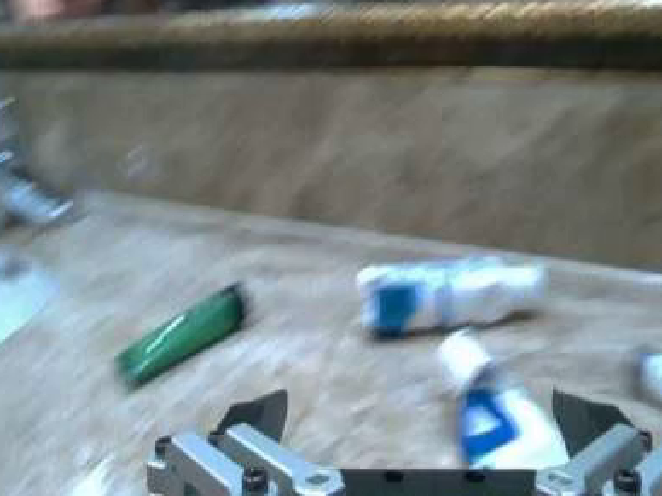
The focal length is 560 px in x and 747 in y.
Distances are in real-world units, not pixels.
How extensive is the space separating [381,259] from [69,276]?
0.313 metres

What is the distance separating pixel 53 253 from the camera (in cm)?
64.7

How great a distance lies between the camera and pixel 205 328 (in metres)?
0.440

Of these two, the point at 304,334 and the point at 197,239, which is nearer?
the point at 304,334

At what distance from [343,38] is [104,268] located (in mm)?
299

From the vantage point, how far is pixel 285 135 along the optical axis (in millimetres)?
608

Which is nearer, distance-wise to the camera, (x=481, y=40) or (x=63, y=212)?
(x=481, y=40)

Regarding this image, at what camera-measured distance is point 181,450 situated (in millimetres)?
157

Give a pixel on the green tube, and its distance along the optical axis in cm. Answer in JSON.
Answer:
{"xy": [183, 334], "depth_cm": 43.2}

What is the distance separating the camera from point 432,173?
0.531m

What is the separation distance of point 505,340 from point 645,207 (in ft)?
0.518

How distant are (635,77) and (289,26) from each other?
326mm

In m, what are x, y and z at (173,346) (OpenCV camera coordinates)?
(-0.114, 0.054, 0.426)

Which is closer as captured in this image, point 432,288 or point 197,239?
point 432,288

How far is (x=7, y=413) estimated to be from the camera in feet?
1.334

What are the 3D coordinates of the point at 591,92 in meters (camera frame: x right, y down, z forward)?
(0.217, -0.097, 0.441)

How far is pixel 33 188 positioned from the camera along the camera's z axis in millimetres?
725

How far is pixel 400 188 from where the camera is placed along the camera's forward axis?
1.813 ft
